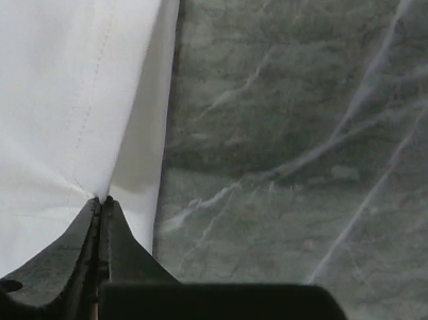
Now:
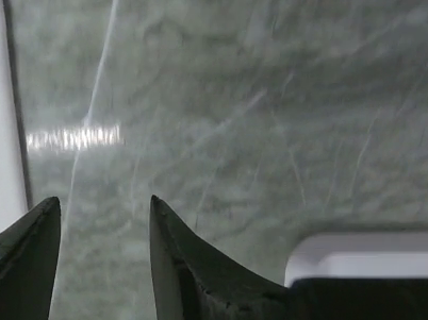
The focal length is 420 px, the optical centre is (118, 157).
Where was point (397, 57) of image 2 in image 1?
out of view
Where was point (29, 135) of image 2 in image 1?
out of view
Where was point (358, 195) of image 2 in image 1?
out of view
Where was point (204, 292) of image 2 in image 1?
on the gripper
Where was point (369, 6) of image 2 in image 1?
out of view
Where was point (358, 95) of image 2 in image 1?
out of view
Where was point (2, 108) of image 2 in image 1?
out of view
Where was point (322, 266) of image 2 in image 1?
out of view
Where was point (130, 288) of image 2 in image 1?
out of view
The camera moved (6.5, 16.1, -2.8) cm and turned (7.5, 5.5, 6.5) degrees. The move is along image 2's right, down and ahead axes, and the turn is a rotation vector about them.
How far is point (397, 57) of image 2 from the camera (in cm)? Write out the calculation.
In image 1: out of view, so can't triangulate
Depth by eye: about 19.5 cm
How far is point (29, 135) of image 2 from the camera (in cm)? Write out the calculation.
In image 1: out of view, so can't triangulate
Depth by eye: about 24.0 cm
